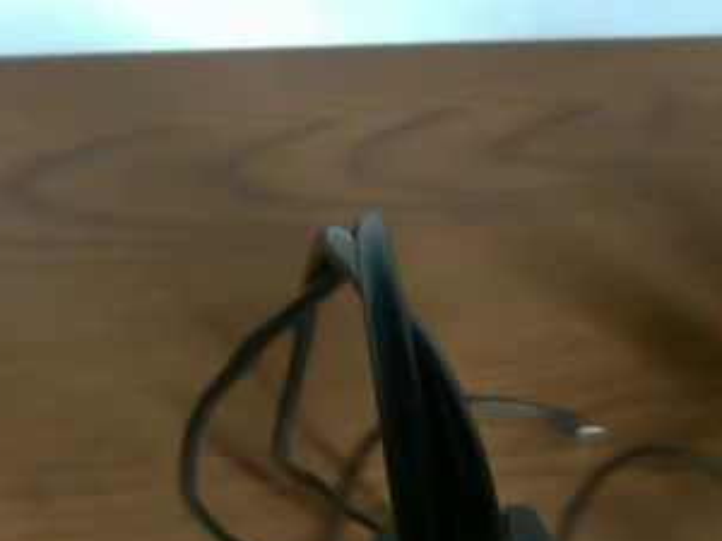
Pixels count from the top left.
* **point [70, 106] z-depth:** 20.2 in.
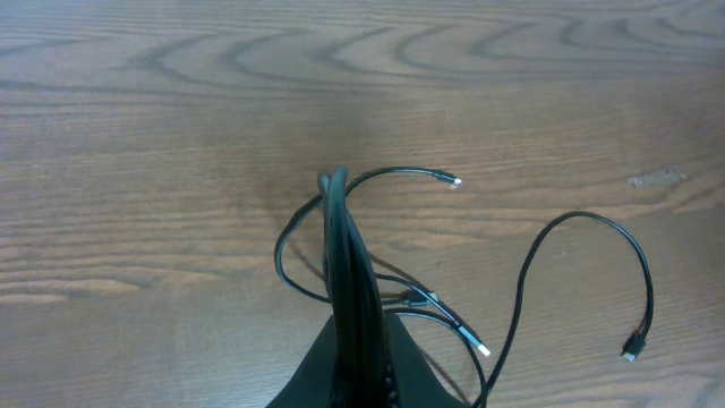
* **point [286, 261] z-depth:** 14.3 in.
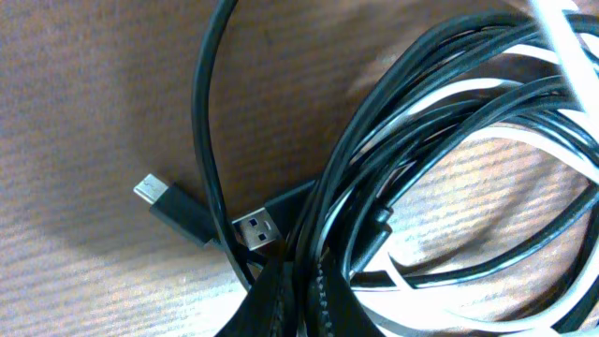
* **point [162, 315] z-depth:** 4.3 in.
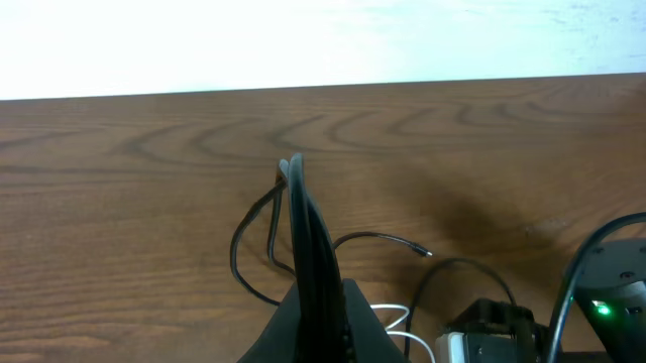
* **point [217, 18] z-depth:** 16.7 in.
